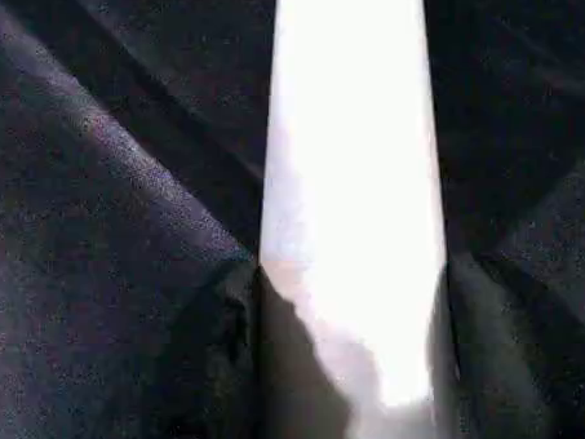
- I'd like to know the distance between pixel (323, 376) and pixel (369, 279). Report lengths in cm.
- 1.8 centimeters.
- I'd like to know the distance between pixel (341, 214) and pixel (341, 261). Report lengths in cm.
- 0.9 centimeters.
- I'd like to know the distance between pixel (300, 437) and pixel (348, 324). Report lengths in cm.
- 2.0 centimeters.
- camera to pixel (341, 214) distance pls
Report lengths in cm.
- 9.4 centimeters.
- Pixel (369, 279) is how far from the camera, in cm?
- 8.8 centimeters.
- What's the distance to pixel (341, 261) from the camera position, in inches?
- 3.5 inches.
